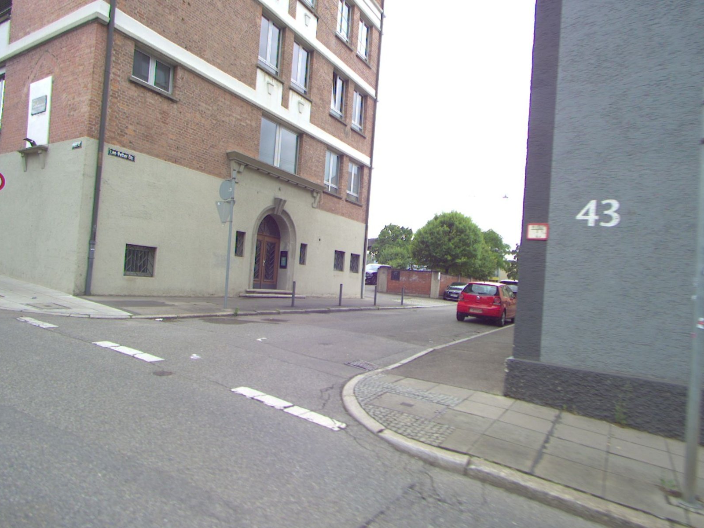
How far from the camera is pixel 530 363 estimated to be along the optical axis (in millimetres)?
5357

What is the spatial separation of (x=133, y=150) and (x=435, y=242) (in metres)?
27.4

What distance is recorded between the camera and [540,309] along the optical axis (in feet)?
17.9

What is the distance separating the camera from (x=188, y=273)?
46.8 ft

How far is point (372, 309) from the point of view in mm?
18744

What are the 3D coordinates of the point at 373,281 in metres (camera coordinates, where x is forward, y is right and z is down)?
(37.04, 1.84, 1.46)

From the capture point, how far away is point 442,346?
353 inches

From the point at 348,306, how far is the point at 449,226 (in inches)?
835

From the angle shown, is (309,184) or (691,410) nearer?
(691,410)

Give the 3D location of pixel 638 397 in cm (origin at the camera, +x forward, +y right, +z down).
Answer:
(475, 317, 143)

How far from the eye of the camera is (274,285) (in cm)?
1873

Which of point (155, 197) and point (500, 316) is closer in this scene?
point (155, 197)

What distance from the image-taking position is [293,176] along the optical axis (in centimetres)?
1808

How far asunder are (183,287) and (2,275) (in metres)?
5.52

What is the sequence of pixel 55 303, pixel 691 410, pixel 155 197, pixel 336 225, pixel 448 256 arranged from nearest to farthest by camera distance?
pixel 691 410
pixel 55 303
pixel 155 197
pixel 336 225
pixel 448 256

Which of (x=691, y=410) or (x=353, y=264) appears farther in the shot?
(x=353, y=264)

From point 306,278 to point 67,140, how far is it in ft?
33.6

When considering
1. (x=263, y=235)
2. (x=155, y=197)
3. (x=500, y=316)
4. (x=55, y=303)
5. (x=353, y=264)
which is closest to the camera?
(x=55, y=303)

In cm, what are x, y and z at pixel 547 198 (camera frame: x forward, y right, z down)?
(549, 247, -80)

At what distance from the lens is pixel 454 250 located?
36633 mm

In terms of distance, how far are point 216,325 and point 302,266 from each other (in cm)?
972

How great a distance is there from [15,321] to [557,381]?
29.0 feet

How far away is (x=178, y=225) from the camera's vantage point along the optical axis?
45.6ft
